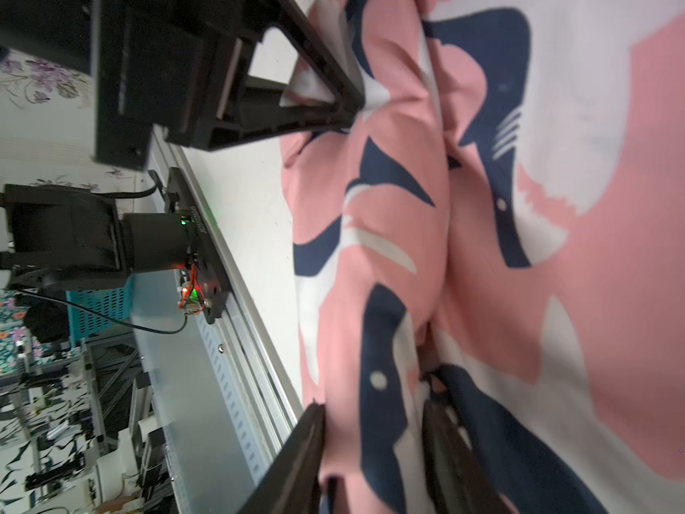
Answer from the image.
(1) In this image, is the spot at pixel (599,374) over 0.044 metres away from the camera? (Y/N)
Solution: Y
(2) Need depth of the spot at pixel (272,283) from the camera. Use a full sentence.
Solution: The spot at pixel (272,283) lies at roughly 0.247 metres from the camera.
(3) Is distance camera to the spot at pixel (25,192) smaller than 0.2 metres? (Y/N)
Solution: N
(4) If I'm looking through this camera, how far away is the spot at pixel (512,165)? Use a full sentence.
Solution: From the lens, the spot at pixel (512,165) is about 0.098 metres away.
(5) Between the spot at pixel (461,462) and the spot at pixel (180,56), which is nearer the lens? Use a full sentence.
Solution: Between the spot at pixel (180,56) and the spot at pixel (461,462), the one that comes first in depth is the spot at pixel (461,462).
